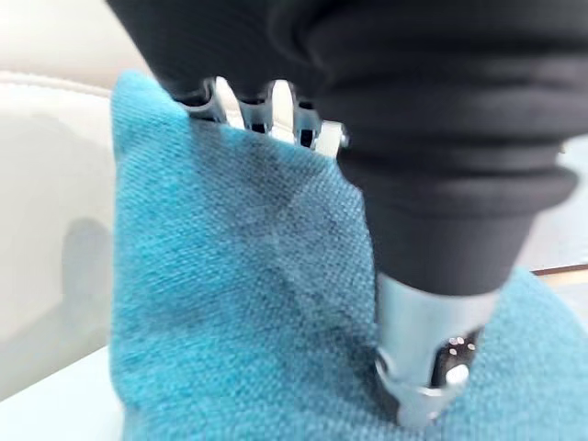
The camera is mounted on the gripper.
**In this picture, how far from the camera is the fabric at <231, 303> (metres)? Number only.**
0.104

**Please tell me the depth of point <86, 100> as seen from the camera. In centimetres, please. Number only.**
20.9

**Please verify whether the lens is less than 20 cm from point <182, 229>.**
yes

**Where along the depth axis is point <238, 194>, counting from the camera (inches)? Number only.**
4.6

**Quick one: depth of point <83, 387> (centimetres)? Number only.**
15.0

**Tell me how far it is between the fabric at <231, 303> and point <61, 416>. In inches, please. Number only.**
4.5

